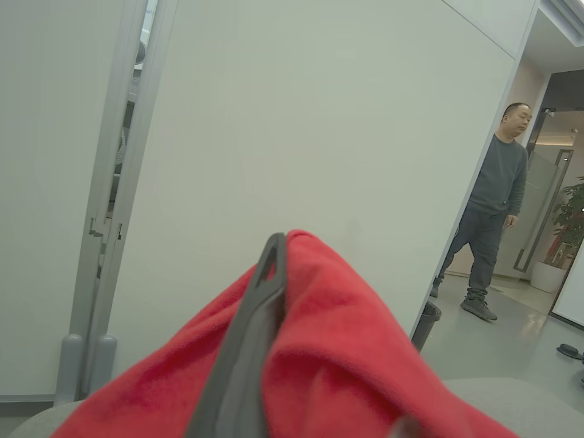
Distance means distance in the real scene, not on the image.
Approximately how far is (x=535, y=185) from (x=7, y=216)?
14.857 ft

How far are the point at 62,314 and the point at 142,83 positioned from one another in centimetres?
50.5

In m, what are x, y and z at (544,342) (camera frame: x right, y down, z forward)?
(1.942, 0.948, 2.314)

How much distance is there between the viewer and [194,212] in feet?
2.14

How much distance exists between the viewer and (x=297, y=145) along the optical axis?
71.7 centimetres

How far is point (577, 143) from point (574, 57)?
36.04 inches

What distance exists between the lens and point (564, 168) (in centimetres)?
342.9

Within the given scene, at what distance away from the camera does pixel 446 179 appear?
3.133ft

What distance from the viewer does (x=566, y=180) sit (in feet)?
11.14

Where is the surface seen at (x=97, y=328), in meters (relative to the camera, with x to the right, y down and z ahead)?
(-0.426, 0.241, 0.624)

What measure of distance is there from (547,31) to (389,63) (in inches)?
126.80

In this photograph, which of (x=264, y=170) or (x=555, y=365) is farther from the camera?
(x=555, y=365)

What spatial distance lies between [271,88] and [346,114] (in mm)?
208

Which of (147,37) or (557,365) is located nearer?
(147,37)

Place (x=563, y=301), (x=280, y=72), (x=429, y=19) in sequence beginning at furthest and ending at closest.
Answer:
(x=563, y=301) > (x=429, y=19) > (x=280, y=72)

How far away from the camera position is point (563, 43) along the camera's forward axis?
283.8 centimetres

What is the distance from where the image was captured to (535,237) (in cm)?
371.6

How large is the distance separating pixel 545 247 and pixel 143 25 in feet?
15.13

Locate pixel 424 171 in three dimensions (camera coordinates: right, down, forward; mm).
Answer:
(396, -141, 909)

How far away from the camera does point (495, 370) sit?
1707 mm

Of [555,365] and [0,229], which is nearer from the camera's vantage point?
[0,229]

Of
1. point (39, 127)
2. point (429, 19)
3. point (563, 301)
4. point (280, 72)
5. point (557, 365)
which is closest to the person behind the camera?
point (39, 127)

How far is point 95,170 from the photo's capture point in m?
0.56
